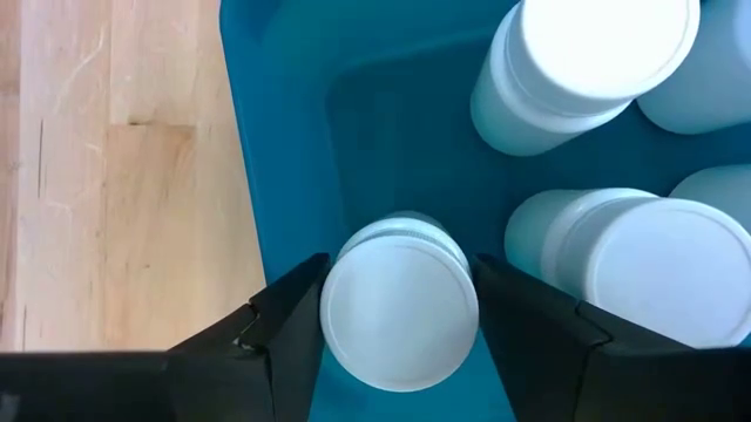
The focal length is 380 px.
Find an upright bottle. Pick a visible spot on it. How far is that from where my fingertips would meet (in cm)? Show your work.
Where the fingertips would meet: pixel (410, 274), depth ≈ 10.9 cm
Upright bottle: pixel (399, 307), depth ≈ 8.3 cm
Forward = object depth − fingertip depth = 8.3 − 10.9 = -2.6 cm
Right of the fingertips ≈ -0.5 cm
Down from the fingertips ≈ 0.3 cm
Distance = √(forward² + right² + down²) = √((-2.6)² + (-0.5)² + 0.3²) = 2.7 cm
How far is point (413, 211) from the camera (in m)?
0.157
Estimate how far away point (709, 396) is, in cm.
4.2
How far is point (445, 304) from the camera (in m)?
0.082
